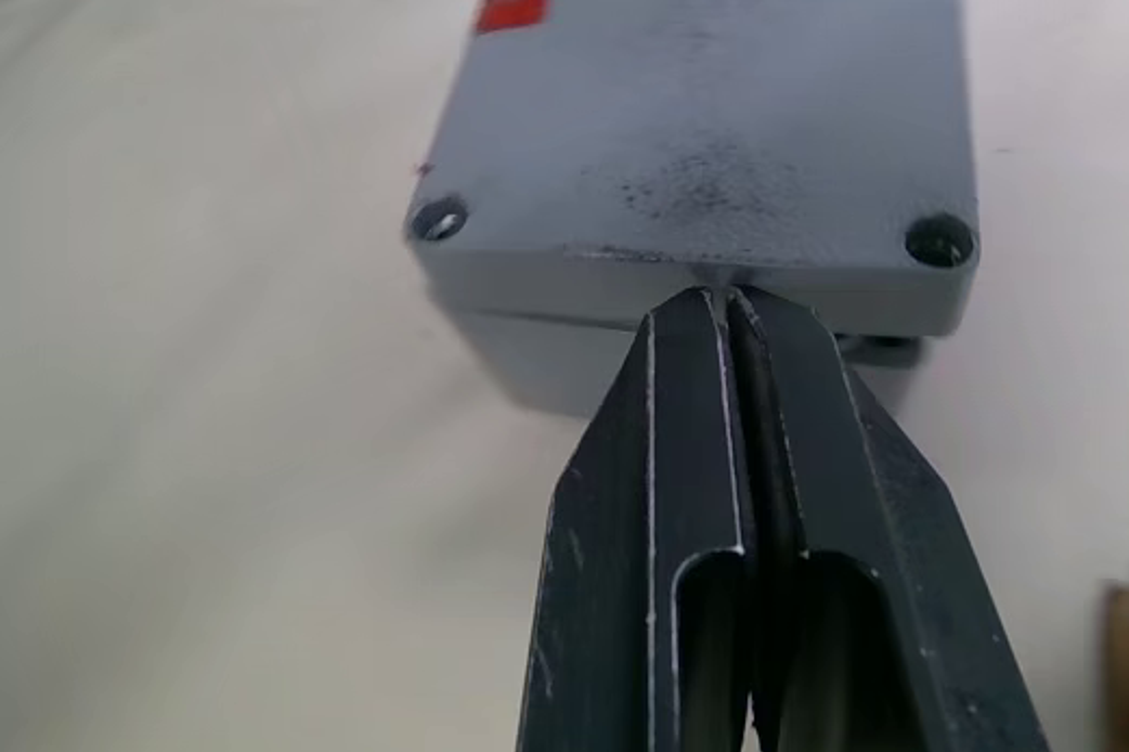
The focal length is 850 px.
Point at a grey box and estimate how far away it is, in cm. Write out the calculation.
Location: (727, 105)
Endpoints: (449, 105), (967, 105)
Apparent size = 967 - 449 = 518 px
Real size: about 7.0 cm
Depth = focal length * real size / apparent size = 850 * 7.0 / 518 = 11.5 cm
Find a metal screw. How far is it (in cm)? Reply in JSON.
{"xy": [438, 222], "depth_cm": 10.8}
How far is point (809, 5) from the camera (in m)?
0.121
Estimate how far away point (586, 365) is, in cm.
13.1
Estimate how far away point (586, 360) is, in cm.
12.9
